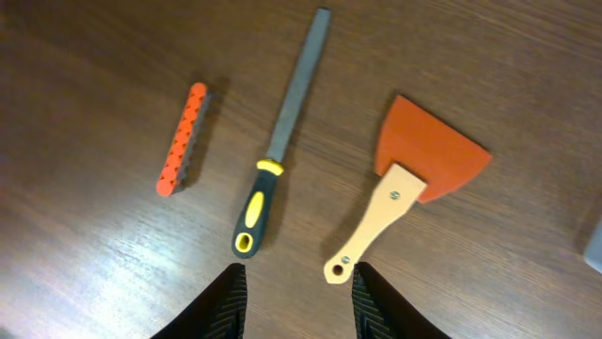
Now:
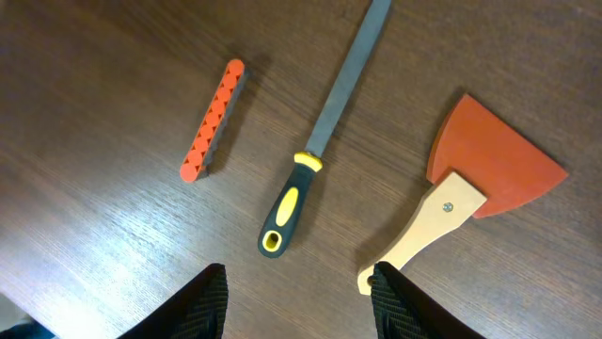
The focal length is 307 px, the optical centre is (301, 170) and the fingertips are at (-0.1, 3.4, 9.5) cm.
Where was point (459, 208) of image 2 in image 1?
[404, 195]
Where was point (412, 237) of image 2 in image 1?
[367, 226]
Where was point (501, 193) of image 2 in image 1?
[438, 178]
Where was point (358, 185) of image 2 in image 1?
[317, 184]
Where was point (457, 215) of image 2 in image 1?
[403, 201]
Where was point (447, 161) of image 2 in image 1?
[389, 155]
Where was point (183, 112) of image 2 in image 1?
[157, 134]
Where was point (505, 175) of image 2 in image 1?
[440, 162]
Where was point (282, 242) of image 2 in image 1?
[253, 243]
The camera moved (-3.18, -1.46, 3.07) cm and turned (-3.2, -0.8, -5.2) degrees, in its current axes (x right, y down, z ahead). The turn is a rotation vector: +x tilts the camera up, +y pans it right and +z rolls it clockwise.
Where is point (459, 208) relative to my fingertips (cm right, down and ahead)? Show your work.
In image 1: (404, 195)
Lens distortion: small
Without the rotation = (404, 195) rotated by (3.2, 0.8, 5.2) degrees = (406, 187)
Parallax in x = 406 − 459 = -53 px
Pixels from centre = 406 − 301 = 105 px
Depth = (focal length × move right − pixels from centre × move ahead) ÷ parallax = (307 × (-3.18) − 105 × 3.07) ÷ (-53) = (-976.26 − 322.35) ÷ (-53) = -1298.61 ÷ (-53) = 24.5 cm
Right of the camera = (x − centre x) × depth ÷ focal length = (459 − 301) × 24.5 ÷ 307 = 12.6 cm
Down from the camera = (y − centre y) × depth ÷ focal length = (208 − 170) × 24.5 ÷ 307 = 3.0 cm
Offset = (right, down, depth) − fingertips = (12.6, 3.0, 24.5) − (-0.1, 3.4, 9.5) = (12.7, -0.4, 15.0) cm
Between the fingers? no
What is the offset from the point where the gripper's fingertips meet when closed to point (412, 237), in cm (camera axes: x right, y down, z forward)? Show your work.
In image 1: (367, 226)
Lens distortion: small
Without the rotation = (367, 226) rotated by (3.2, 0.8, 5.2) degrees = (366, 214)
Parallax in x = 366 − 412 = -46 px
Pixels from centre = 366 − 301 = 65 px
Depth = (focal length × move right − pixels from centre × move ahead) ÷ parallax = (307 × (-3.18) − 65 × 3.07) ÷ (-46) = (-976.26 − 199.55) ÷ (-46) = -1175.81 ÷ (-46) = 25.6 cm
Right of the camera = (x − centre x) × depth ÷ focal length = (412 − 301) × 25.6 ÷ 307 = 9.3 cm
Down from the camera = (y − centre y) × depth ÷ focal length = (237 − 170) × 25.6 ÷ 307 = 5.6 cm
Offset = (right, down, depth) − fingertips = (9.3, 5.6, 25.6) − (-0.1, 3.4, 9.5) = (9.4, 2.2, 16.1) cm
Between the fingers? no
